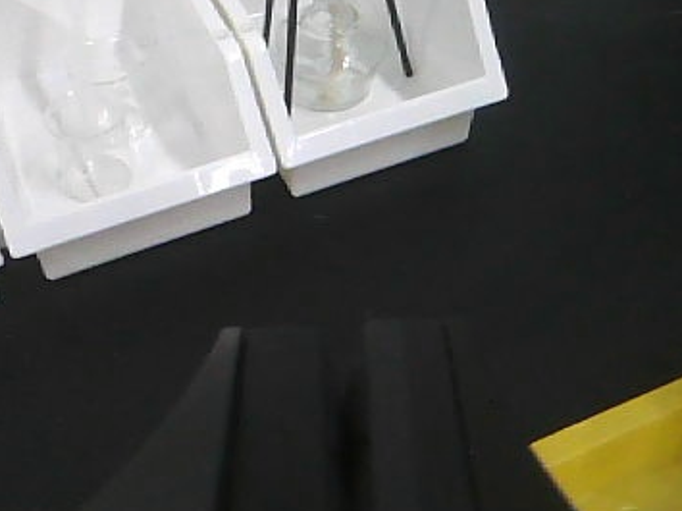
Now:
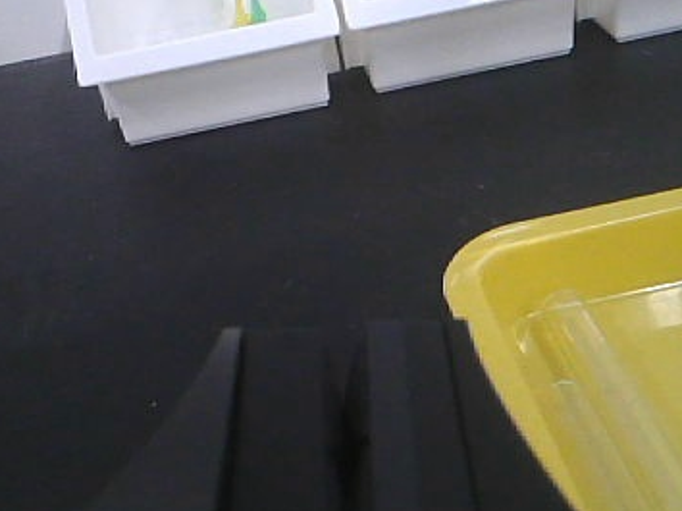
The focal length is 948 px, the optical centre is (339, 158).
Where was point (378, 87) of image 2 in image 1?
[52, 276]
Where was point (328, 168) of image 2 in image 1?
[2, 424]
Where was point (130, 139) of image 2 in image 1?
out of view
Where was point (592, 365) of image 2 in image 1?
out of view
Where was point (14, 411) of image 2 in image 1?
out of view
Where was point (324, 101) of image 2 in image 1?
out of view
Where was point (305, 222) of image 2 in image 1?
out of view
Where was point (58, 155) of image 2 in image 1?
out of view
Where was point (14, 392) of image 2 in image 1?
out of view
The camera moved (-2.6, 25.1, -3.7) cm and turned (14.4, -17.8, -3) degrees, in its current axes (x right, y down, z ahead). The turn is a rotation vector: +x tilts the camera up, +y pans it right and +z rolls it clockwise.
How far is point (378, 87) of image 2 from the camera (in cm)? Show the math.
In image 1: (52, 276)
Lens distortion: small
Corrected for the turn = (52, 276) rotated by (-14.4, 17.8, 3) degrees = (336, 513)
Parallax in y = 513 − 87 = 426 px
Pixels from centre = 513 − 158 = 355 px
Depth = (focal length × move down − pixels from centre × move ahead) / parallax = (948 × 25.1 − 355 × (-3.7)) / 426 = (23794.8 − (-1313.5)) / 426 = 25108.3 / 426 = 58.9 cm
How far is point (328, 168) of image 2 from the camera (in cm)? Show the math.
In image 1: (2, 424)
Lens distortion: small
Corrected for the turn = (2, 424) rotated by (-14.4, 17.8, 3) degrees = (273, 669)
Parallax in y = 669 − 168 = 501 px
Pixels from centre = 669 − 158 = 511 px
Depth = (focal length × move down − pixels from centre × move ahead) / parallax = (948 × 25.1 − 511 × (-3.7)) / 501 = (23794.8 − (-1890.7)) / 501 = 25685.5 / 501 = 51.3 cm
